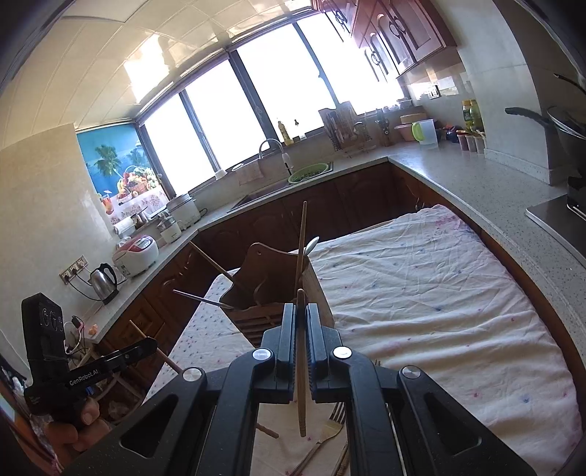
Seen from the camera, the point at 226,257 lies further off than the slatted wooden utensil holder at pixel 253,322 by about 1365 millimetres.
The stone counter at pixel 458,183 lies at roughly 521 millimetres from the camera.
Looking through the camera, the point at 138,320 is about 949 millimetres away.
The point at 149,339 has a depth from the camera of 187 millimetres.
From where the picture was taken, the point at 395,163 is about 1024 millimetres away.
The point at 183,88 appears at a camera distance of 1657 millimetres.
